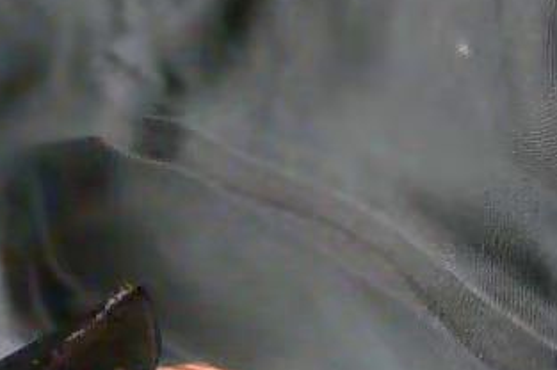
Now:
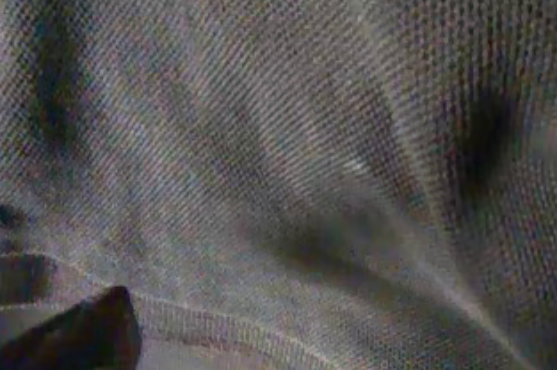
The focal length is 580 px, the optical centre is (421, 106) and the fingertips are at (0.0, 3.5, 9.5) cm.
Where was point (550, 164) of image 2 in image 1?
out of view
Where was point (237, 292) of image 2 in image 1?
[333, 164]
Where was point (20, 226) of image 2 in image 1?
[178, 95]
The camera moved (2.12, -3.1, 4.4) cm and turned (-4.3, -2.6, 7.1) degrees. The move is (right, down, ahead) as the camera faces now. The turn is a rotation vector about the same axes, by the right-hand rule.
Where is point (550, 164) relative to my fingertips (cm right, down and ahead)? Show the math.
In image 1: out of view, so can't triangulate
Depth by eye ≈ 8.1 cm
Right of the camera = (x - centre x) * depth / focal length = (550 - 421) * 8.1 / 580 = 1.8 cm
Down from the camera = (y - centre y) * depth / focal length = (164 - 106) * 8.1 / 580 = 0.8 cm
Offset = (right, down, depth) - fingertips = (1.8, 0.8, 8.1) - (0.0, 3.5, 9.5) = (1.8, -2.7, -1.4) cm
Would the fingertips close on that exact spot? no
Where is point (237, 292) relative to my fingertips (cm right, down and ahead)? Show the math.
In image 1: (333, 164)
Lens distortion: small
With the camera's turn undone = (333, 164) rotated by (4.3, 2.6, -7.1) degrees = (365, 129)
Parallax in y = 129 - 292 = -163 px
Pixels from centre = 129 - 106 = 23 px
Depth = (focal length * move down - pixels from centre * move ahead) / parallax = (580 * (-3.1) - 23 * 4.4) / (-163) = (-1798 - 101.2) / (-163) = -1899.2 / (-163) = 11.7 cm
Right of the camera = (x - centre x) * depth / focal length = (237 - 421) * 11.7 / 580 = -3.7 cm
Down from the camera = (y - centre y) * depth / focal length = (292 - 106) * 11.7 / 580 = 3.8 cm
Offset = (right, down, depth) - fingertips = (-3.7, 3.8, 11.7) - (0.0, 3.5, 9.5) = (-3.7, 0.3, 2.2) cm
Would the fingertips close on that exact spot? no
